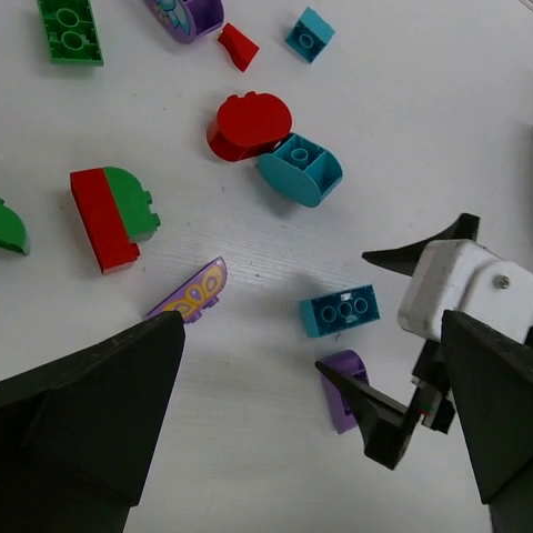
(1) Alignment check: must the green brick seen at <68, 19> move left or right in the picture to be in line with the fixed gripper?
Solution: right
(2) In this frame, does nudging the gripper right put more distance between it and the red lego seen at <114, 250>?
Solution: yep
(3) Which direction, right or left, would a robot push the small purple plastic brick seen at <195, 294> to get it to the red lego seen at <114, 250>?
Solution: left
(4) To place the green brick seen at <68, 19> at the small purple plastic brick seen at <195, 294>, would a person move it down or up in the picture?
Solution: down
